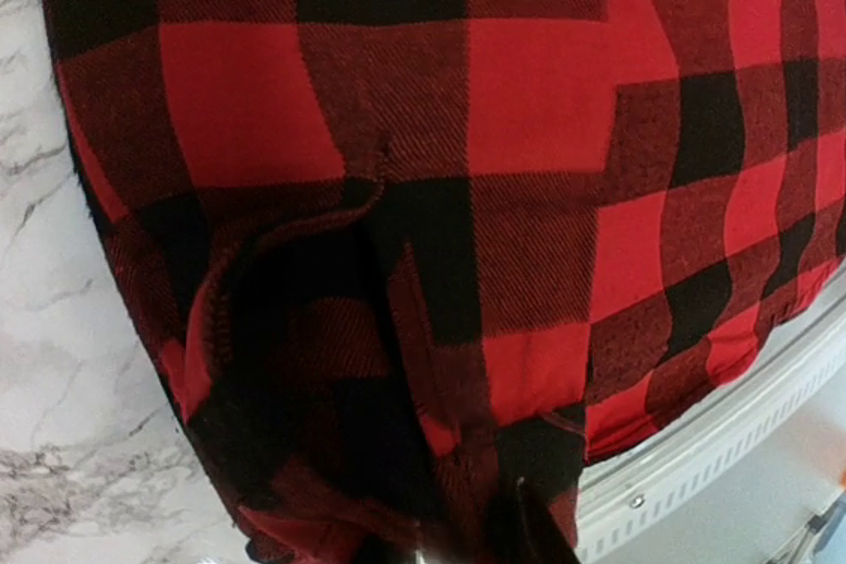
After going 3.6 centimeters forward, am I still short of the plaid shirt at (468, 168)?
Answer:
yes
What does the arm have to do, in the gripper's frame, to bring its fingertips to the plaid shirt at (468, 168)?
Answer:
right: 0.1 centimeters, up: 5.4 centimeters and forward: 5.3 centimeters
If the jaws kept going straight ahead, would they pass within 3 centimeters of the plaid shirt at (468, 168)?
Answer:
no
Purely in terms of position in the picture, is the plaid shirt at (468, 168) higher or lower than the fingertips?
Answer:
higher
